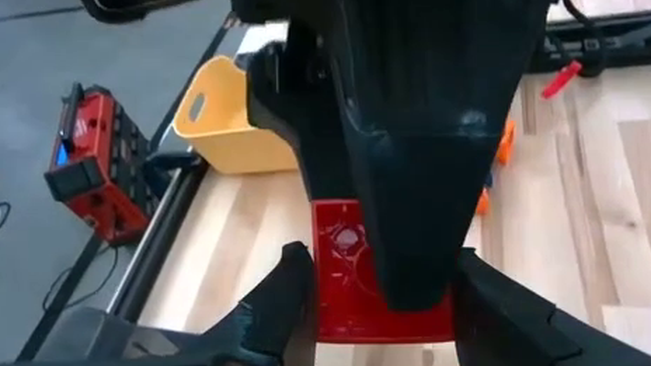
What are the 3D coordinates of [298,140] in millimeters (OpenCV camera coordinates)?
(-9, -14, 153)

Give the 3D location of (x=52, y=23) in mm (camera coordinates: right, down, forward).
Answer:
(-2027, -1190, 3465)

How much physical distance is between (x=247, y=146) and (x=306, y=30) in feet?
1.113

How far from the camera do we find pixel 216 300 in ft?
1.416

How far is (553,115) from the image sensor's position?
0.464m

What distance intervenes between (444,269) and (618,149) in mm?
418

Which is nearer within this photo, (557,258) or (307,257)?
(307,257)

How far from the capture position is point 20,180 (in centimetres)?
223.6

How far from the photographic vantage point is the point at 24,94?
2807mm

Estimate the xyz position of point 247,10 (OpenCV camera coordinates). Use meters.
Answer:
(-0.018, -0.040, 0.107)

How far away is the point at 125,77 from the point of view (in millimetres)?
2598

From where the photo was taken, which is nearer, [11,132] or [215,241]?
[215,241]

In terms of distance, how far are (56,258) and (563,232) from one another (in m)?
1.919

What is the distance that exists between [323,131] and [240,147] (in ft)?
1.117

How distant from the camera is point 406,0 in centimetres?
8.0

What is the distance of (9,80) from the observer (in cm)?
299.5

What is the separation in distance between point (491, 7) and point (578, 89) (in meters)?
0.472

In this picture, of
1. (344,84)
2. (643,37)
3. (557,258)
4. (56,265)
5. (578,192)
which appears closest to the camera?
(344,84)

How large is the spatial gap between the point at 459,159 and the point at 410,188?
0.011 metres

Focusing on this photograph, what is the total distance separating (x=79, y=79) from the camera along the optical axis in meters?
2.754

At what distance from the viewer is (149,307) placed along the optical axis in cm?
44.9

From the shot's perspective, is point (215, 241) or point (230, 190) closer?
point (215, 241)

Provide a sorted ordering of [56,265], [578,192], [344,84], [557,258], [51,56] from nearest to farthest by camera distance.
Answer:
1. [344,84]
2. [557,258]
3. [578,192]
4. [56,265]
5. [51,56]
